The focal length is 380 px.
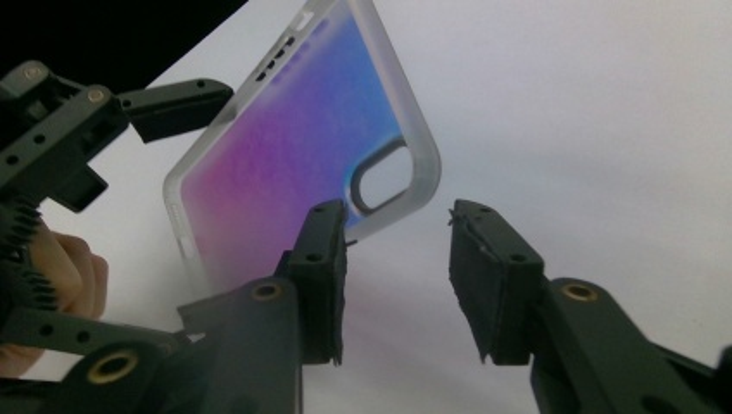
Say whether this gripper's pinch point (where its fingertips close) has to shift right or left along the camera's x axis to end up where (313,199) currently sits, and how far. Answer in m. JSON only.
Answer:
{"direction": "left", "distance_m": 0.027}

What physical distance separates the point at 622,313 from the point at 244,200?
13.5cm

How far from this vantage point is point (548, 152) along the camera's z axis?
225 millimetres

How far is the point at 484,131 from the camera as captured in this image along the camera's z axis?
248 millimetres

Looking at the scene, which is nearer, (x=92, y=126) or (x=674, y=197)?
(x=92, y=126)

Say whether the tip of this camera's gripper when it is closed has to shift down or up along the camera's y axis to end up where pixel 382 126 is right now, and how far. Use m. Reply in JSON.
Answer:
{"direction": "up", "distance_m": 0.030}

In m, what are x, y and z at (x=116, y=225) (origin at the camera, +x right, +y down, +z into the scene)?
(-0.202, 0.015, 0.303)

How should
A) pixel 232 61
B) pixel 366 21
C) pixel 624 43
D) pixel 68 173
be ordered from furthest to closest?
pixel 232 61 > pixel 624 43 > pixel 68 173 > pixel 366 21

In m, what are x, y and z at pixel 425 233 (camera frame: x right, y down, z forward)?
(0.035, 0.016, 0.217)

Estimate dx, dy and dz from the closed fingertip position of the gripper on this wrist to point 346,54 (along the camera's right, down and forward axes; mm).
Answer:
(-15, -53, 3)

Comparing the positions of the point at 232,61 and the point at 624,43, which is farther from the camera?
the point at 232,61

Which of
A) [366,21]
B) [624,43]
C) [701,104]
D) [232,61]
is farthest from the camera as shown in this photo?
[232,61]

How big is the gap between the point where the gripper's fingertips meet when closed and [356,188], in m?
0.018

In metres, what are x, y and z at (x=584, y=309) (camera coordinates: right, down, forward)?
(0.037, 0.017, 0.063)

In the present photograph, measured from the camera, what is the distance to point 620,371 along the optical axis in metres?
0.049

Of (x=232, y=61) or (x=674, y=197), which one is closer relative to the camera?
(x=674, y=197)

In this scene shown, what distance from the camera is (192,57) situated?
17.75 inches

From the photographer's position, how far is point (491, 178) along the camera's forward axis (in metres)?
0.226

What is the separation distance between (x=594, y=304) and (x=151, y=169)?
1.178ft

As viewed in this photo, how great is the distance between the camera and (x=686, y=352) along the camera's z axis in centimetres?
15.0

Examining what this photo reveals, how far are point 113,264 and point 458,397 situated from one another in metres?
0.259

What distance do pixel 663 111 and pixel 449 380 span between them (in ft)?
0.648

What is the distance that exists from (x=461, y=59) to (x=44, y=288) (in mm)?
291

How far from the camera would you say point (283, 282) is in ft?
0.240

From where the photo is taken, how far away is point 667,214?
0.602 ft

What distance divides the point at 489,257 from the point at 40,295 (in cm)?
13.4

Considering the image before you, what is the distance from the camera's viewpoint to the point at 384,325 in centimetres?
19.2
